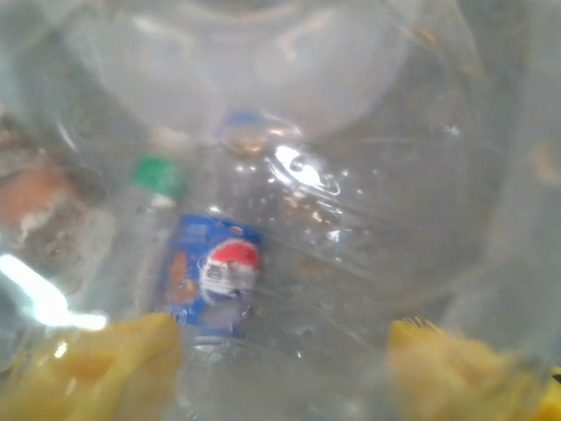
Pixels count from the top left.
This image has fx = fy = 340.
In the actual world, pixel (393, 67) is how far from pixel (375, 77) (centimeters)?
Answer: Roughly 2.2 centimeters.
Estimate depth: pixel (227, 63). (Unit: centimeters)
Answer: Looks like 34.6 centimeters.
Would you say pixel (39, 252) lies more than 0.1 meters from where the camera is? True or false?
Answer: True.
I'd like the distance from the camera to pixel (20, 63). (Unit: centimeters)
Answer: Around 33.9 centimeters.
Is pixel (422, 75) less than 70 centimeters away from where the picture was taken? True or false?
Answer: True.
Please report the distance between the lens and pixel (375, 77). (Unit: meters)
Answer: 0.340 meters, roughly.
